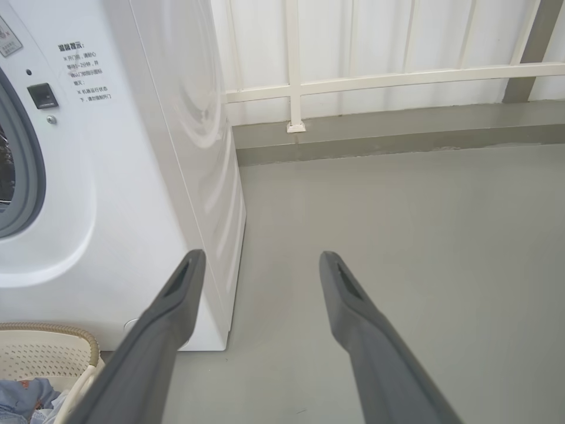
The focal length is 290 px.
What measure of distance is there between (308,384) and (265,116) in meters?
0.913

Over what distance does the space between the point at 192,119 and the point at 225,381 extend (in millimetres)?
411

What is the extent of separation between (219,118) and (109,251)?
299 millimetres

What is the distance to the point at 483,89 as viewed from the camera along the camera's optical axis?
1.094 meters

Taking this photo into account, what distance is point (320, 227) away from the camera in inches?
29.59

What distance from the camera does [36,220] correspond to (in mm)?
331

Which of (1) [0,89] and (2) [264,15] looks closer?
(1) [0,89]

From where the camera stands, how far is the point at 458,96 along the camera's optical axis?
43.61 inches

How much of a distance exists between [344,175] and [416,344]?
0.544m

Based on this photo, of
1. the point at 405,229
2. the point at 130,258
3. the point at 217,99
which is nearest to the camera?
the point at 130,258

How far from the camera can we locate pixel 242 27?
0.908m

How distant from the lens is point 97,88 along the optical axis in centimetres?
22.5

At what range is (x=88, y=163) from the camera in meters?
0.271

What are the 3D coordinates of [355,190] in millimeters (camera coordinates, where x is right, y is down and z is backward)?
(208, -63, -862)

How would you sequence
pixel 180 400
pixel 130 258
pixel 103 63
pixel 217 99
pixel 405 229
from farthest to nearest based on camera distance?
pixel 405 229 → pixel 217 99 → pixel 180 400 → pixel 130 258 → pixel 103 63

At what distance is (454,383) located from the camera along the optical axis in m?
0.449

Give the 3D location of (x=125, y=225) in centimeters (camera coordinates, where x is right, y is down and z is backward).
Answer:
(-17.7, 1.6, -31.2)

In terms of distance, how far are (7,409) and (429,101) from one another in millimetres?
1390

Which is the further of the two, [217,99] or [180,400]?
[217,99]

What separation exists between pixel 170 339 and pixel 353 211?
753 mm

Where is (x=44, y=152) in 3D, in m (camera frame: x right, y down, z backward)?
(-0.248, -0.063, -0.276)

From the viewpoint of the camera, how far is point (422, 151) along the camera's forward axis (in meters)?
0.999

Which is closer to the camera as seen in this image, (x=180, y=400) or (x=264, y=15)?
(x=180, y=400)
